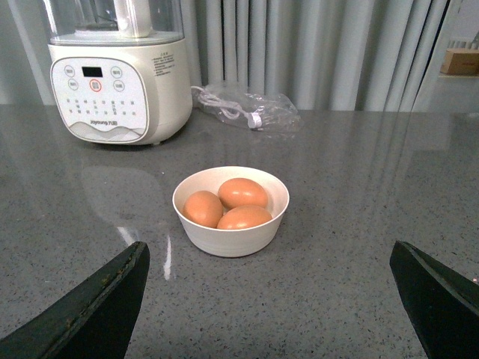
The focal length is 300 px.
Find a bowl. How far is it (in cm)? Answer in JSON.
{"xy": [230, 243], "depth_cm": 27.5}
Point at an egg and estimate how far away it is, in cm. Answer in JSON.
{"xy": [203, 207], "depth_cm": 30.1}
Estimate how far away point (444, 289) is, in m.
0.076
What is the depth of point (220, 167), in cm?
35.8
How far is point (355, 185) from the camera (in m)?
0.417
